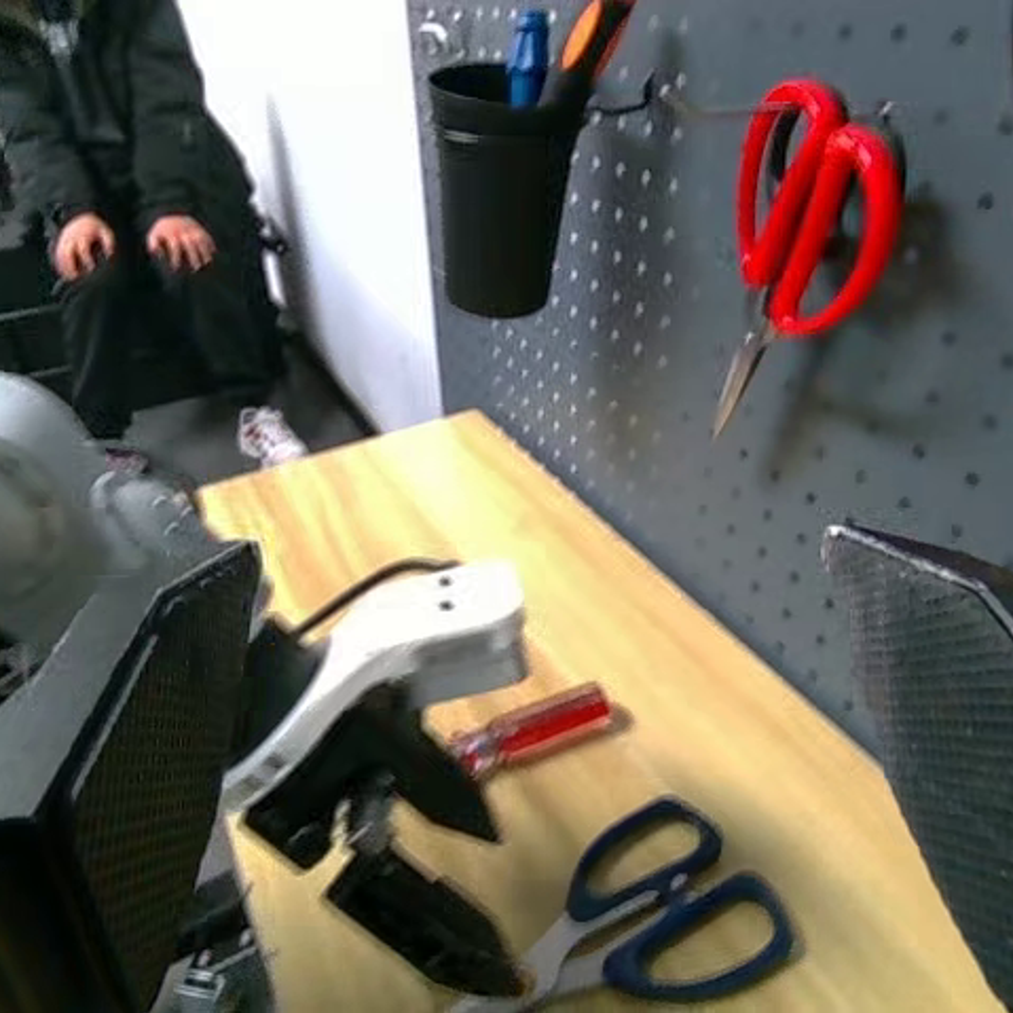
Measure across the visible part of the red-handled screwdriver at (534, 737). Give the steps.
Real size ≈ 2.7 cm
Endpoints: (523, 706), (541, 756)
Size in the image = √((541 − 523)² + (756 − 706)²) = 53 px
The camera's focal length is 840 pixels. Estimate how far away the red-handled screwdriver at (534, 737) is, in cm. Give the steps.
Depth = focal length × real size / size in the image = 840 × 2.7 / 53 = 42.8 cm
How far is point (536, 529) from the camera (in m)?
0.58
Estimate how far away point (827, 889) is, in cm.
35.5
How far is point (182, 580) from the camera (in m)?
0.08
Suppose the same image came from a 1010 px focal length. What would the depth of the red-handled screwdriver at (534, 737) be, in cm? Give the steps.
Depth = focal length × real size / size in the image = 1010 × 2.7 / 53 = 51.5 cm
